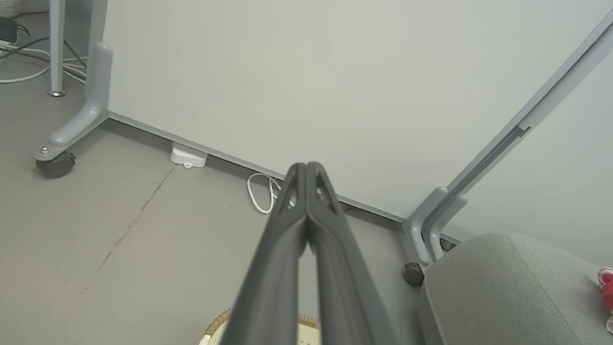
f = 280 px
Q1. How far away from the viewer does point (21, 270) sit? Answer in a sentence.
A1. In this image, the depth of point (21, 270) is roughly 0.462 m.

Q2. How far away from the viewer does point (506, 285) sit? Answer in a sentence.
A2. In this image, the depth of point (506, 285) is roughly 0.505 m.

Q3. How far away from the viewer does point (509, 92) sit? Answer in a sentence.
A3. In this image, the depth of point (509, 92) is roughly 0.654 m.

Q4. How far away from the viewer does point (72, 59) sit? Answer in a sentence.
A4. In this image, the depth of point (72, 59) is roughly 0.897 m.

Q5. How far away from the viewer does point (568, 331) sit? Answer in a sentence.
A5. In this image, the depth of point (568, 331) is roughly 0.411 m.

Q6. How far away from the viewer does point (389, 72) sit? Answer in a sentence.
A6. In this image, the depth of point (389, 72) is roughly 0.632 m.

